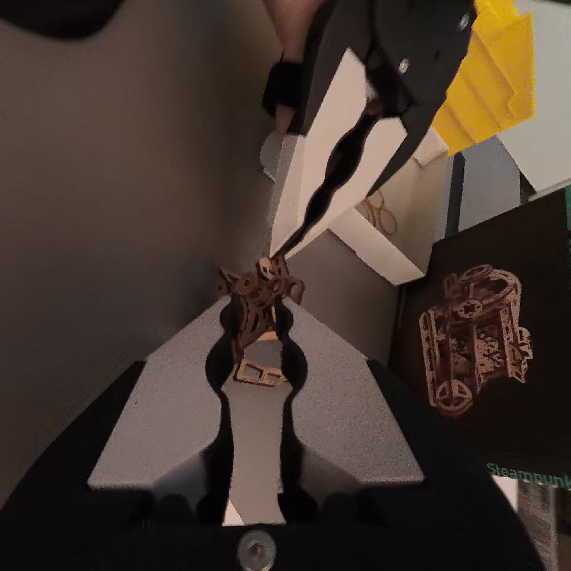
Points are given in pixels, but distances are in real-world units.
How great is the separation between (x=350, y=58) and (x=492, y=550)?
0.187 meters

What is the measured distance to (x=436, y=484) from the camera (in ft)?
0.200

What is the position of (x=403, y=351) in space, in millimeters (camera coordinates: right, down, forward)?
(102, 61, 290)

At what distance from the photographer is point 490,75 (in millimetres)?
346

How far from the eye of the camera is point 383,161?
0.669 ft

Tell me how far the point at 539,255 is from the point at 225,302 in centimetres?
23.1

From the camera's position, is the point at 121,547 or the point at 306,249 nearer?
the point at 121,547

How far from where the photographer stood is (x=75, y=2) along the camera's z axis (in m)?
0.202

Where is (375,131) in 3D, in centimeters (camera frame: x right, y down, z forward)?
(4.7, -8.0, 19.2)

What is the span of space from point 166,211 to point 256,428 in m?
0.153

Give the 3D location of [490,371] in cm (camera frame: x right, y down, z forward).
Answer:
(13.6, 6.0, 22.3)

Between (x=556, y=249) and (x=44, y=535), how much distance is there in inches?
11.64

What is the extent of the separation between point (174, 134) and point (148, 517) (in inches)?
9.29

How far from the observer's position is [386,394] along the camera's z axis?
0.271 ft

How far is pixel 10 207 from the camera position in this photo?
0.162m

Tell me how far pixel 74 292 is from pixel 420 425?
6.82 inches

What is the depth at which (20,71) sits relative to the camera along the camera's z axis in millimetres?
186

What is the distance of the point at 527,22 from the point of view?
18.19 inches

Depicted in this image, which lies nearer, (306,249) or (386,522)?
(386,522)

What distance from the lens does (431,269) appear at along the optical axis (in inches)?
12.48
